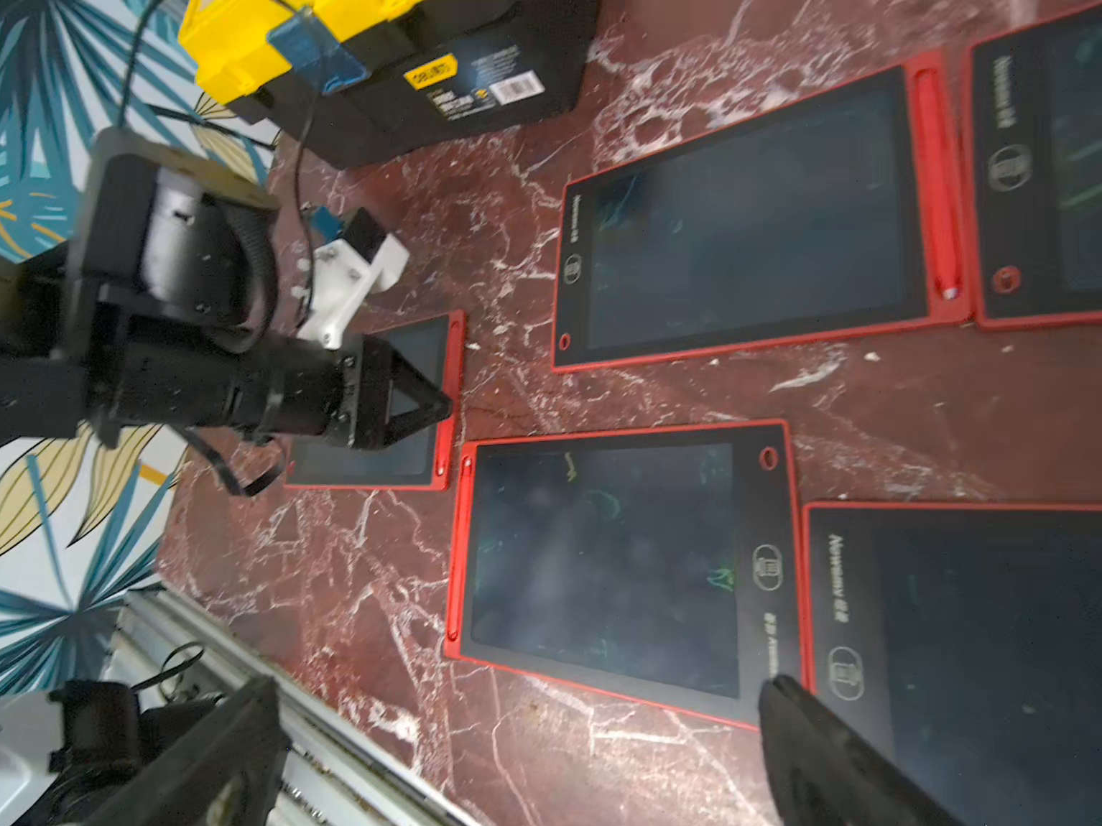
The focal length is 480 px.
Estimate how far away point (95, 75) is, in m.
0.588
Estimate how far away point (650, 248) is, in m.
0.323
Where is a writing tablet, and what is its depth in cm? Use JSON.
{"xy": [1013, 633], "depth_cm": 19.4}
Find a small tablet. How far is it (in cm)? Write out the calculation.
Location: (625, 551)
Opposite edges: (451, 583), (795, 572)
Size in the image = √((795 − 451)² + (583 − 572)²) = 344 px
Physical size ≈ 21.9 cm
Distance from the camera = focal length × physical size / size in the image = 480 × 21.9 / 344 = 30.6 cm
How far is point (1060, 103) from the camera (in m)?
0.221
